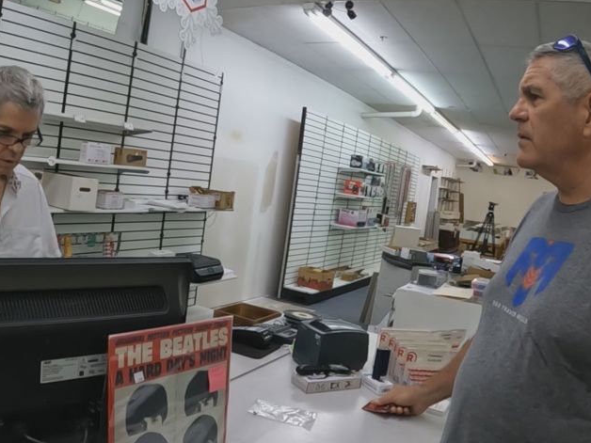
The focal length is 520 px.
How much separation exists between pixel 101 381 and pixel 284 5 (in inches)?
165

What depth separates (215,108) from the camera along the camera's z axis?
5.39 m

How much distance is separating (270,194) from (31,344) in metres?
6.10

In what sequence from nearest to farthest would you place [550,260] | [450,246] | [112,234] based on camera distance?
[550,260] < [112,234] < [450,246]

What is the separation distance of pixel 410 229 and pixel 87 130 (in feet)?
16.4

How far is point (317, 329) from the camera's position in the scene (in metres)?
1.99

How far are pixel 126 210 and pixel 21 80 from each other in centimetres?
247

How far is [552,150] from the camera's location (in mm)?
1326

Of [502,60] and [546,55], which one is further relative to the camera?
[502,60]

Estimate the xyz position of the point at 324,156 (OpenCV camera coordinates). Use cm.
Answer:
(37, -95, 782)

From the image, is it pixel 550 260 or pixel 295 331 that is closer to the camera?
pixel 550 260

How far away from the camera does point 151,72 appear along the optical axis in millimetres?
4469

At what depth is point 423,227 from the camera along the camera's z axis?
605 inches

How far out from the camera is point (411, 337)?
205 centimetres

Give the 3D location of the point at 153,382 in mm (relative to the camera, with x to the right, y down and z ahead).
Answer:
(-300, 341, 1052)

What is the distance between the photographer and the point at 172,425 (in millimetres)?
1109

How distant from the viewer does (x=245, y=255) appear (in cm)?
654

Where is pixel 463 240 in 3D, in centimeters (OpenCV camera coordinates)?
(332, 40, 1135)

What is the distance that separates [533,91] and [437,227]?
44.3ft

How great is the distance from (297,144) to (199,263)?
4682 millimetres

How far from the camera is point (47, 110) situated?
135 inches

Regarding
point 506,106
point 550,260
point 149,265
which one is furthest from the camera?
point 506,106

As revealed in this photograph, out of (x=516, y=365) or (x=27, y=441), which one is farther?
(x=516, y=365)
